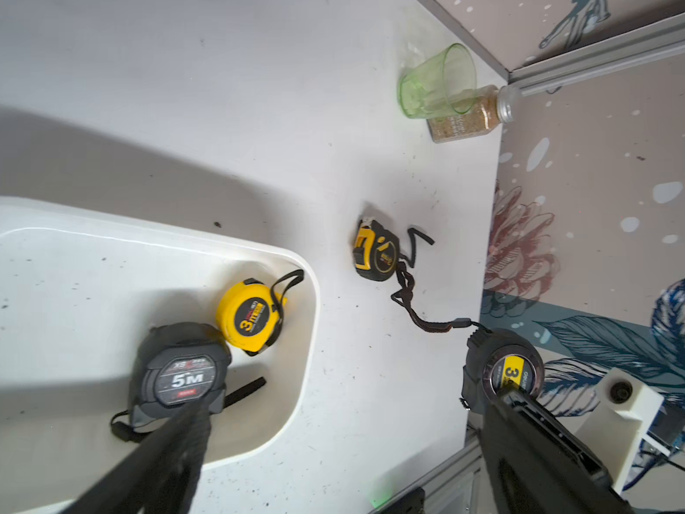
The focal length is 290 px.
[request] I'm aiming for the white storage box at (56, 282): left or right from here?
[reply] left
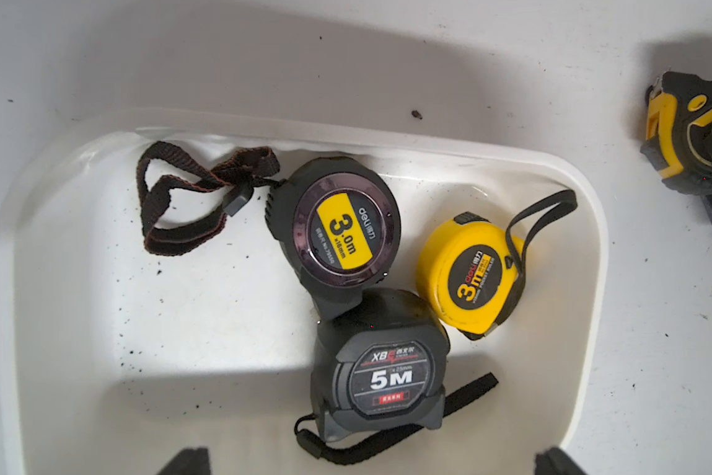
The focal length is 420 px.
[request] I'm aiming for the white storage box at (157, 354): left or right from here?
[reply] left
